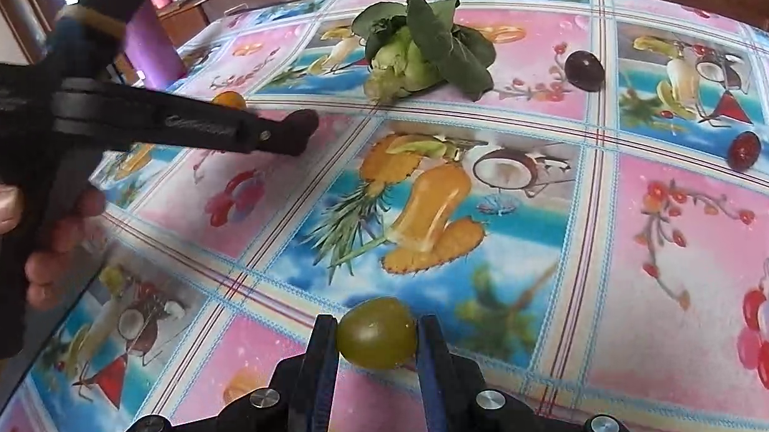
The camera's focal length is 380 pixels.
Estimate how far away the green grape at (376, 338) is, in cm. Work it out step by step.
Actual size: about 2.3 cm
Edge pixels: (373, 298), (379, 370)
Apparent size = sqrt((379 - 373)^2 + (370 - 298)^2) = 72 px
Depth = focal length * actual size / apparent size = 380 * 2.3 / 72 = 12.1 cm
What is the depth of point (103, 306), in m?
0.19
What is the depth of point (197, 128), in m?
0.12
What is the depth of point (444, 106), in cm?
23.1
